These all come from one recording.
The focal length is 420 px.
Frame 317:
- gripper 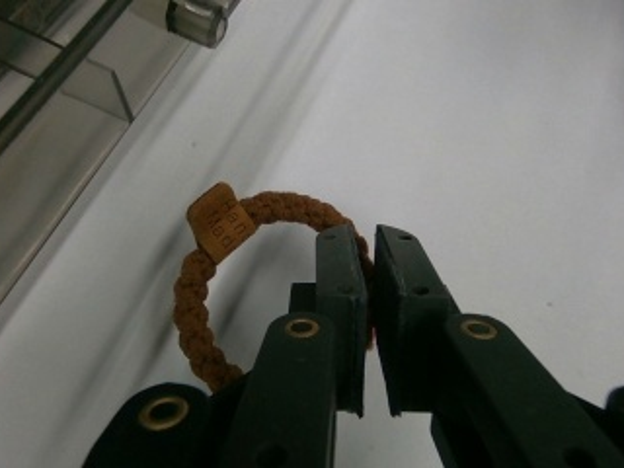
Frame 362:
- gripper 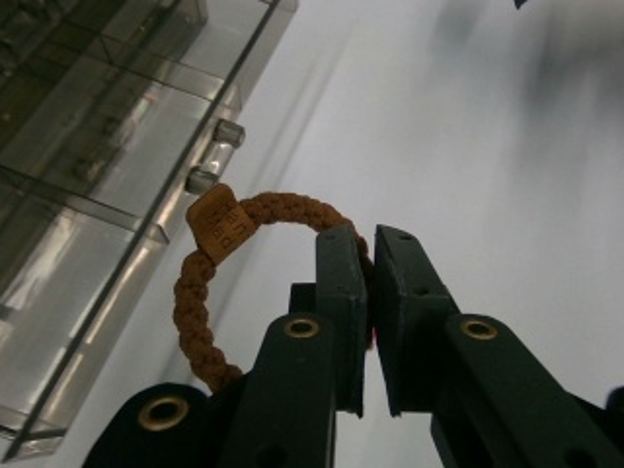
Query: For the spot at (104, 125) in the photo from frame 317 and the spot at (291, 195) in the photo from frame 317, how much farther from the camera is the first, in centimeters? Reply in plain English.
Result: The spot at (104, 125) in the photo from frame 317 sits deeper in the scene than the spot at (291, 195) in the photo from frame 317, by 3.9 cm.
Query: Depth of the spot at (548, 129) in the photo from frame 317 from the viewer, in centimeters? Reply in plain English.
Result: Along the camera's viewing axis, the spot at (548, 129) in the photo from frame 317 is 16.0 cm out.
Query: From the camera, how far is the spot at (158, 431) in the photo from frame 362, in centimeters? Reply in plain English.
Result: The spot at (158, 431) in the photo from frame 362 has a depth from the camera of 5.3 cm.
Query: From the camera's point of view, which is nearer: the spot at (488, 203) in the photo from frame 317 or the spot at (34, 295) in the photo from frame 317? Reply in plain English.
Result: Comparing the spot at (488, 203) in the photo from frame 317 with the spot at (34, 295) in the photo from frame 317, the nearer to the camera is the spot at (34, 295) in the photo from frame 317.
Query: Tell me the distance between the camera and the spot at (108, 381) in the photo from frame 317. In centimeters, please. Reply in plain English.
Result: The camera depth at the spot at (108, 381) in the photo from frame 317 is 11.3 cm.
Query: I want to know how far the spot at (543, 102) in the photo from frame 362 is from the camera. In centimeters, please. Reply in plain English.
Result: Seen from the camera, the spot at (543, 102) in the photo from frame 362 lies at a depth of 25.7 cm.
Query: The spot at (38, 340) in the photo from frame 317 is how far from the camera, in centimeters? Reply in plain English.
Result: The depth of the spot at (38, 340) in the photo from frame 317 is 11.5 cm.
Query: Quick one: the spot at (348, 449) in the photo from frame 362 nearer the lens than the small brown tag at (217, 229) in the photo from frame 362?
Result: no
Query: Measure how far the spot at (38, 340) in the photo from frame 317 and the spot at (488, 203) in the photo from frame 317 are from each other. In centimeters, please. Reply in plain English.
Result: The estimated distance from the spot at (488, 203) in the photo from frame 317 to the spot at (38, 340) in the photo from frame 317 is 14.3 cm.
